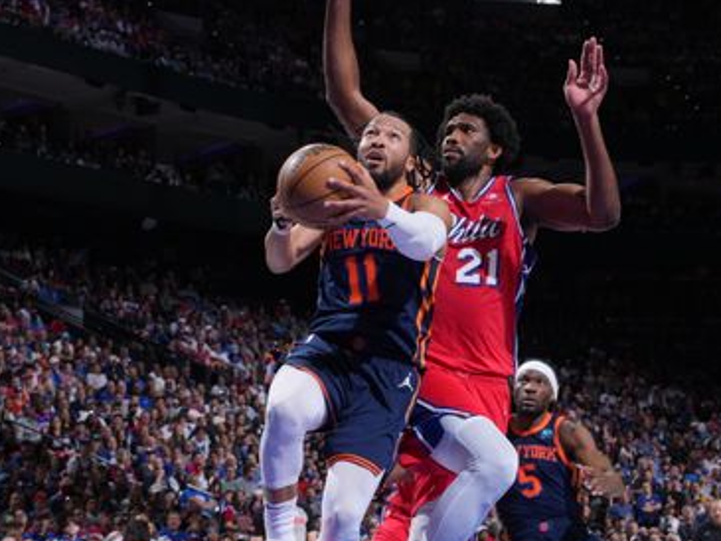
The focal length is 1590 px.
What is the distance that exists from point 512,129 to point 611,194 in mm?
652

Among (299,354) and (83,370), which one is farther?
(83,370)

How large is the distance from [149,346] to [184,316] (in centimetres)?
278

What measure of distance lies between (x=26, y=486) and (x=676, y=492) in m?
13.2

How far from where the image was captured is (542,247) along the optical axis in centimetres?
3962

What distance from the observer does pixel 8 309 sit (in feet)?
89.5

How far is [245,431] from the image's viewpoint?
2490cm

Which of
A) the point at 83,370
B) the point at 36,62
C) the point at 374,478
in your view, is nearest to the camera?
the point at 374,478

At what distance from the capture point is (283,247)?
6730 millimetres

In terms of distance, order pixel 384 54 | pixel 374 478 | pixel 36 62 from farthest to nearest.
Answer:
1. pixel 384 54
2. pixel 36 62
3. pixel 374 478

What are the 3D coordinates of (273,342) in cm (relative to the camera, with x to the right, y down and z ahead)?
(-174, 144, 3186)

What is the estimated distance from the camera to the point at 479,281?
24.7ft

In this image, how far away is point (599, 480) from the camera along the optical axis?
29.3 ft

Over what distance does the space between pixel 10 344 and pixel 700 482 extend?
13.6 metres

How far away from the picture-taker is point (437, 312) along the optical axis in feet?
24.8

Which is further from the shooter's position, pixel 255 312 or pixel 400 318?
pixel 255 312

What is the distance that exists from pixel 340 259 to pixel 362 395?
2.00 ft

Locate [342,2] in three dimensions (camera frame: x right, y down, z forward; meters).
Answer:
(-0.08, -1.23, 7.34)

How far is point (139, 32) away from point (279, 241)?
1150 inches

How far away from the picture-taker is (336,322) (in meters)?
6.73

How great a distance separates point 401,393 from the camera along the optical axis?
6.71 m

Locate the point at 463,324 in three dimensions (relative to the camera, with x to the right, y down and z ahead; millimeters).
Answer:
(481, 255, 7469)
